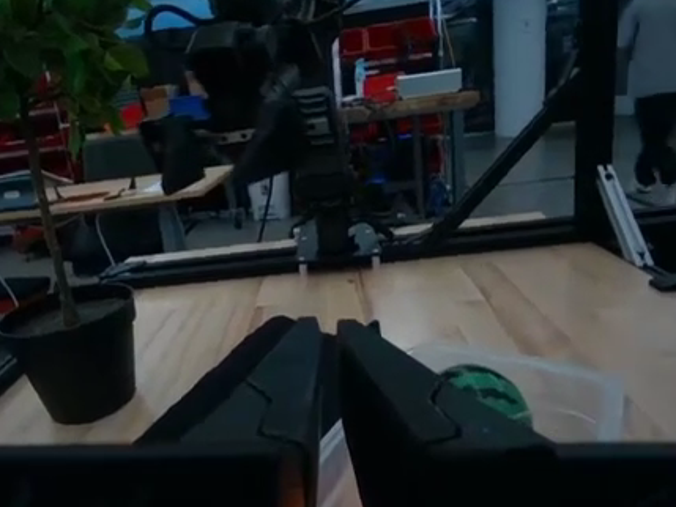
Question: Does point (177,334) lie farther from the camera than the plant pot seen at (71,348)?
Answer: Yes

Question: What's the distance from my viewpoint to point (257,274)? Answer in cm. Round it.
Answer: Its depth is about 78 centimetres.

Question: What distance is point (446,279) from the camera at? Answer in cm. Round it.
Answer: It's roughly 70 centimetres from the lens.

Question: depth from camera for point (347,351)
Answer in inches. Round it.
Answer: Its depth is about 4 inches.

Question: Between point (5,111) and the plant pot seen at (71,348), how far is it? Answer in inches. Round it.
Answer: 8 inches or so.

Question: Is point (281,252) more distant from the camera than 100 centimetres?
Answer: No

